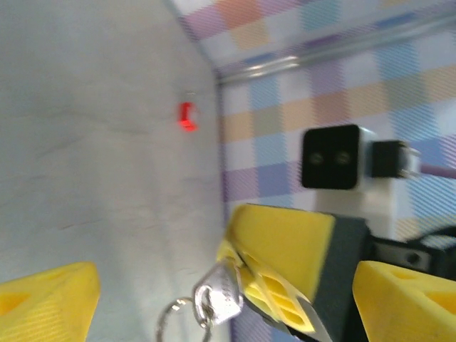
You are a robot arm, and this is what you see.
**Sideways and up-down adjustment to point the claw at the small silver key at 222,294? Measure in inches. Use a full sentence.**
In its own frame, the gripper should go toward the small silver key at 222,294 by 0.1 inches left and 0.5 inches down.

